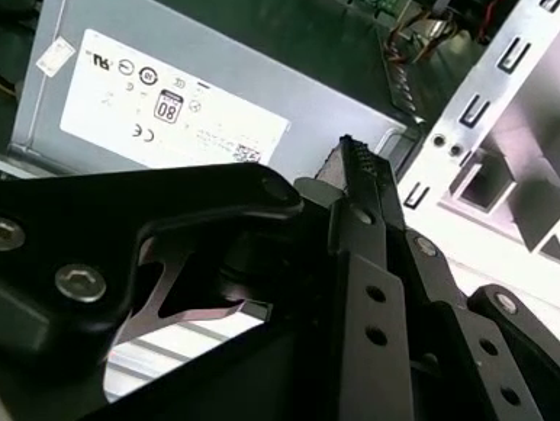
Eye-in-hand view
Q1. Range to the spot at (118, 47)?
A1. It's about 8.1 in away.

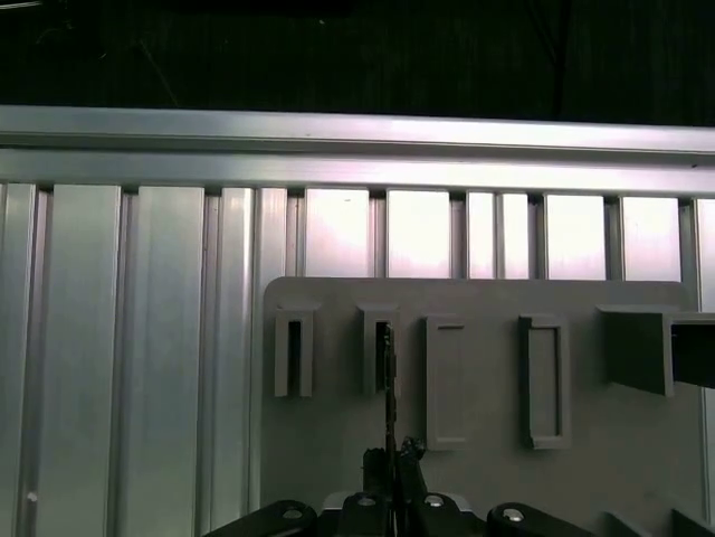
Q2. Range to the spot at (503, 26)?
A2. It's about 42.5 in away.

